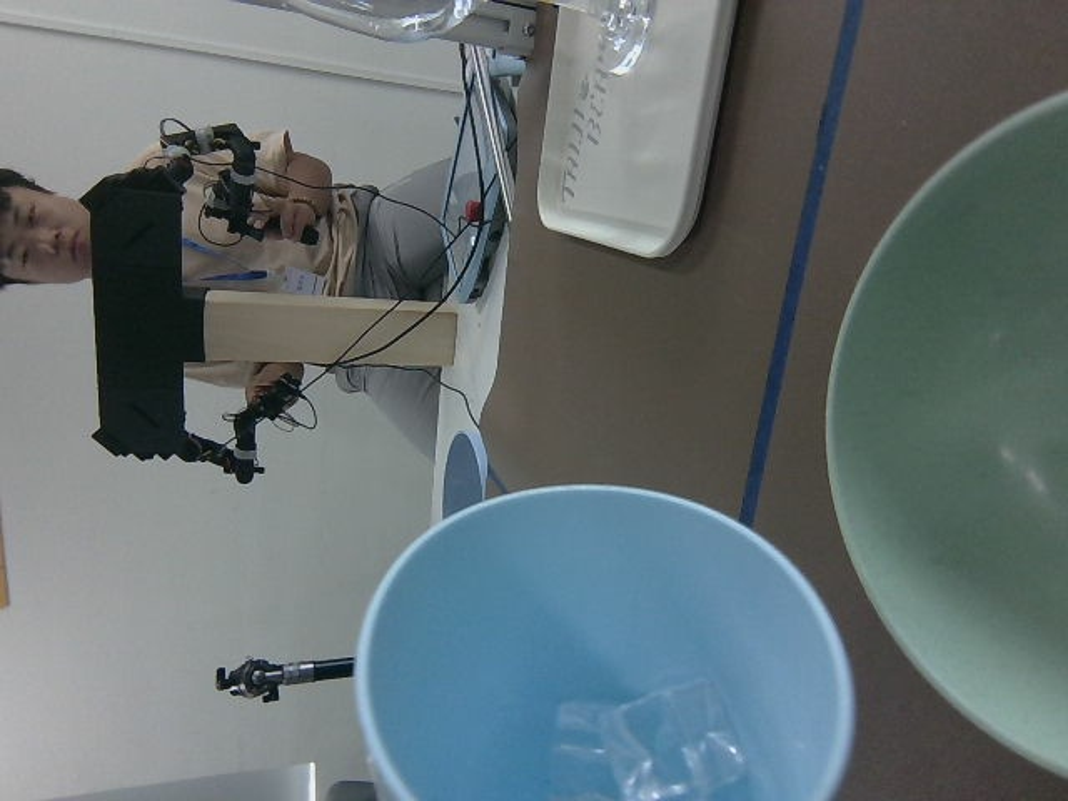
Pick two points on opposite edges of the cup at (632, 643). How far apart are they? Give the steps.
True size ≈ 9.7 cm
Edge pixels: (359, 643), (840, 643)
Size in pixels = 840 - 359 = 481 px
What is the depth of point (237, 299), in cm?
120.0
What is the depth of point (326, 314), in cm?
123.7
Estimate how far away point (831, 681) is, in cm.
14.9
